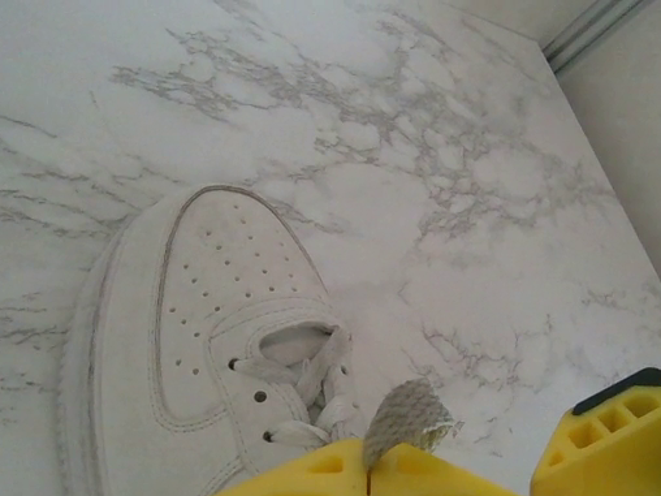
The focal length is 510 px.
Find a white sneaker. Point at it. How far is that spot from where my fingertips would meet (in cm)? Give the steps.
Where the fingertips would meet: pixel (370, 469), depth ≈ 9.5 cm
White sneaker: pixel (206, 374), depth ≈ 16.1 cm
Ahead = object depth - fingertip depth = 16.1 - 9.5 = 6.6 cm
Right of the fingertips ≈ -5.1 cm
Down from the fingertips ≈ -0.9 cm
Total distance = √(ahead² + right² + down²) = √(6.6² + (-5.1)² + (-0.9)²) = 8.4 cm
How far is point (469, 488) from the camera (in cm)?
7.3
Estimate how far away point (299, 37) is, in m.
0.355
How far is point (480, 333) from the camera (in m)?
0.346
